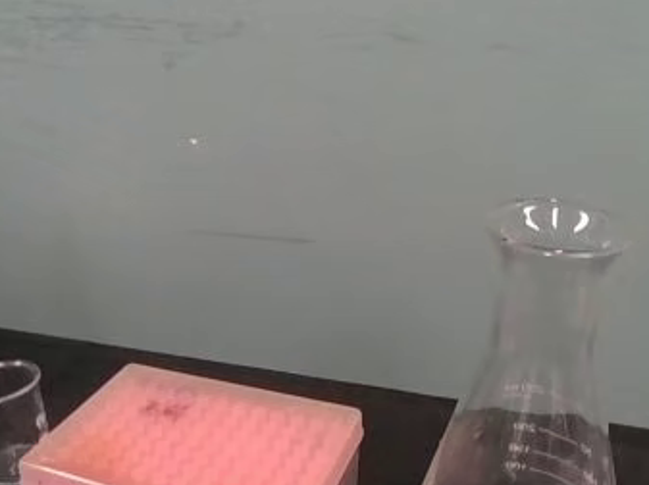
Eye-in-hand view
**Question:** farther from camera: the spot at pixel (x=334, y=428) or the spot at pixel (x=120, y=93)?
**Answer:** spot at pixel (x=120, y=93)

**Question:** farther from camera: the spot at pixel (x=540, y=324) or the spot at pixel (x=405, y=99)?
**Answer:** spot at pixel (x=405, y=99)

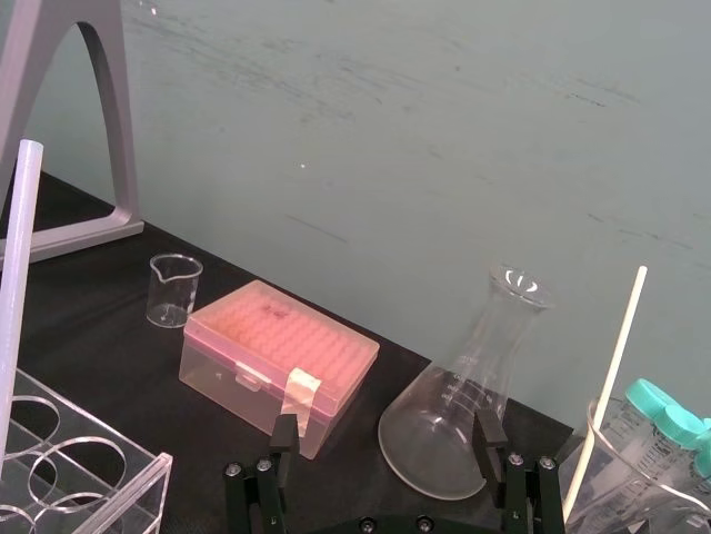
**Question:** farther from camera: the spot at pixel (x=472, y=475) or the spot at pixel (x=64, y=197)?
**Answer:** spot at pixel (x=64, y=197)

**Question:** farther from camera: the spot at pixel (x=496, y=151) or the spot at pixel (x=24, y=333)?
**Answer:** spot at pixel (x=496, y=151)

